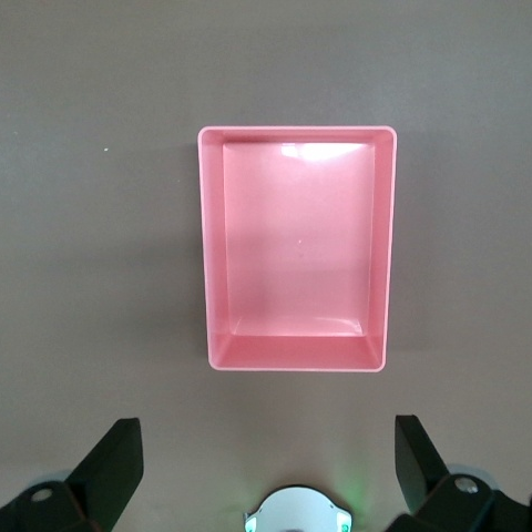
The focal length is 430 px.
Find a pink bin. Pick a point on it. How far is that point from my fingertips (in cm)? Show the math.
Where the fingertips would meet: at (269, 423), depth: about 16.4 cm
Pink bin: at (298, 198), depth: about 63.0 cm
Ahead = object depth - fingertip depth = 63.0 - 16.4 = 46.6 cm
Right of the fingertips: about 1.3 cm
Down from the fingertips: about -16.0 cm
Straight-line distance = sqrt(ahead^2 + right^2 + down^2) = sqrt(46.6^2 + 1.3^2 + (-16.0)^2) = 49.3 cm
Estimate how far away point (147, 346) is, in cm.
69.3
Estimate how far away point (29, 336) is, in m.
0.695
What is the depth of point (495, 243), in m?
0.636
